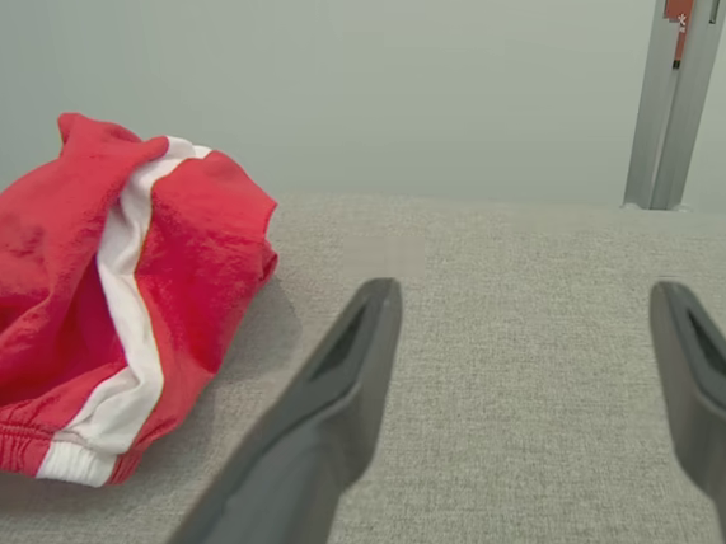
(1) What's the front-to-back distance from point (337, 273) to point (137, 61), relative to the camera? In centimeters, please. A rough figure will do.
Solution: Something like 39 cm.
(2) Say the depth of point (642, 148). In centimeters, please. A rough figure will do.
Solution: Depth: 70 cm.
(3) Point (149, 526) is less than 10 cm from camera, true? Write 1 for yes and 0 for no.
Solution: 0
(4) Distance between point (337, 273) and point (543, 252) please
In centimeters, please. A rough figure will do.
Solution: It's about 13 cm.
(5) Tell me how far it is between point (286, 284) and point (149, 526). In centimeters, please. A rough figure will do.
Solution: Around 16 cm.
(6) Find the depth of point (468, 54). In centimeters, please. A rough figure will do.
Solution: About 69 cm.
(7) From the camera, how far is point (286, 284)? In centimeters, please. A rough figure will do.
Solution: Close to 37 cm.
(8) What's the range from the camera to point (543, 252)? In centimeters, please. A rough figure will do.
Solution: Approximately 38 cm.
